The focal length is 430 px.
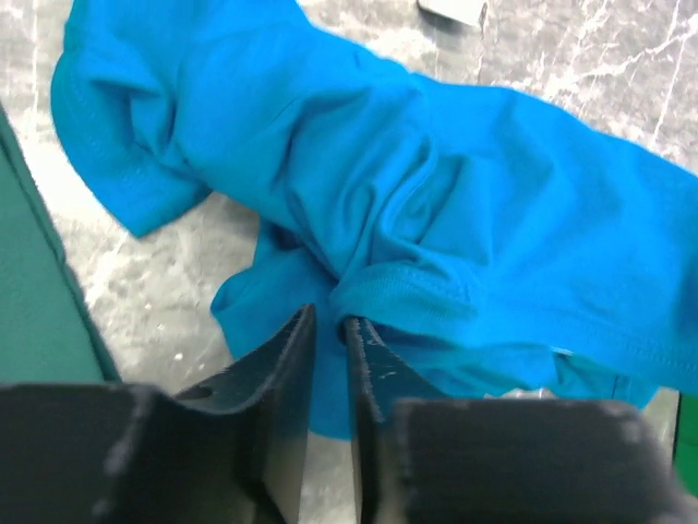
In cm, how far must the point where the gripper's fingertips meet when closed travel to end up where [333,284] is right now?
3.6

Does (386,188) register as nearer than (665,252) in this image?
Yes

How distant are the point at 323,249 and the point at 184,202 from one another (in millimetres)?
68

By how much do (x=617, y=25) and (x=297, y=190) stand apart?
0.326 m

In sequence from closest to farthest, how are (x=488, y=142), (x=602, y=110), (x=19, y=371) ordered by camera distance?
(x=19, y=371) < (x=488, y=142) < (x=602, y=110)

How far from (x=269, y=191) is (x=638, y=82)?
0.336 m

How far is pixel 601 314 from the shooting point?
0.206m

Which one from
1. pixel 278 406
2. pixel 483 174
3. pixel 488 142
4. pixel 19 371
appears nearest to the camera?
pixel 278 406

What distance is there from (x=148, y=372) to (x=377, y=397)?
14.8 centimetres

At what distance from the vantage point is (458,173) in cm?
19.3

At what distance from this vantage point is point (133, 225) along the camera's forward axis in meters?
0.177

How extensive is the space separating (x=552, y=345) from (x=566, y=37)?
0.775 ft

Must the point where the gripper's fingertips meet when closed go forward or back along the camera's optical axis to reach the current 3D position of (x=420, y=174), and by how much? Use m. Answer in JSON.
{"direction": "forward", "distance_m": 0.022}

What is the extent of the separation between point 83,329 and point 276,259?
0.082 m

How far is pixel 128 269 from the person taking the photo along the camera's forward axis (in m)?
0.182

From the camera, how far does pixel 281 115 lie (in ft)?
0.511

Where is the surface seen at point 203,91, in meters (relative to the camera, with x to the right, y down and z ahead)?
(-0.055, -0.066, 0.161)

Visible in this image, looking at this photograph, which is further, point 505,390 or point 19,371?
point 505,390

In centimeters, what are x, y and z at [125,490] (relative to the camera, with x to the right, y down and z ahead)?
(-1.7, 1.8, 3.3)

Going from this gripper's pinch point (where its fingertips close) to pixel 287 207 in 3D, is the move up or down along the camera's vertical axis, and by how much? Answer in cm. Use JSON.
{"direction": "up", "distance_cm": 4.0}

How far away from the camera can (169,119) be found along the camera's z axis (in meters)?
0.167

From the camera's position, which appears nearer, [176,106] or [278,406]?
[278,406]

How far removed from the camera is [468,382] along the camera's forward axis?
199 millimetres

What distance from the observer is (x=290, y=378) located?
0.307 feet

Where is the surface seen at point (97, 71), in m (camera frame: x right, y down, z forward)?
(-0.092, -0.071, 0.155)

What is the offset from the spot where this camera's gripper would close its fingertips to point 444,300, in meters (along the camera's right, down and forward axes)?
(0.041, -0.005, 0.007)

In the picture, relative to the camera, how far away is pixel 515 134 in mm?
220
